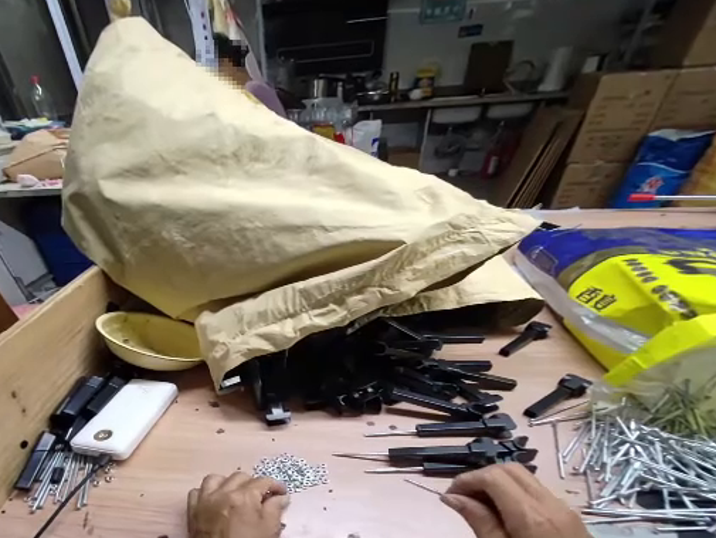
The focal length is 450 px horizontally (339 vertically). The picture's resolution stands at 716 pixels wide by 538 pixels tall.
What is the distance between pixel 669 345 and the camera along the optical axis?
49.0 centimetres

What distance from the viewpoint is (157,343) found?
24.63 inches

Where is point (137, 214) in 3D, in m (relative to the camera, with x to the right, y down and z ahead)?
(-0.266, -0.090, 0.533)

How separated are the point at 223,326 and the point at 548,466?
396 millimetres

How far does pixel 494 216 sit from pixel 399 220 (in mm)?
110

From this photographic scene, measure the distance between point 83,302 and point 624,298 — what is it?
2.198 ft

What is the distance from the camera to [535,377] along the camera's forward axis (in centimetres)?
61.2

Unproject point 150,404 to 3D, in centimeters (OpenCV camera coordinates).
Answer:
(-24.6, 20.8, 46.9)

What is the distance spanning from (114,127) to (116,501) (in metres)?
0.583

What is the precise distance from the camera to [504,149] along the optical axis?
3.821 m

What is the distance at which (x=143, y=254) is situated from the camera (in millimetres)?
544

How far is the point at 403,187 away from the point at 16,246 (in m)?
2.001

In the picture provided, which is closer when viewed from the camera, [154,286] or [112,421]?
[112,421]

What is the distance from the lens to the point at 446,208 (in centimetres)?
51.4

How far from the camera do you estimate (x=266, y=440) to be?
45.7 cm

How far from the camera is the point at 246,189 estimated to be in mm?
531

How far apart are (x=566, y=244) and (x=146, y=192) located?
673 millimetres

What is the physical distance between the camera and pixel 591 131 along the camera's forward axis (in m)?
2.554

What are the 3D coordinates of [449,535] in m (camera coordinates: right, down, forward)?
(0.085, 0.307, 0.359)
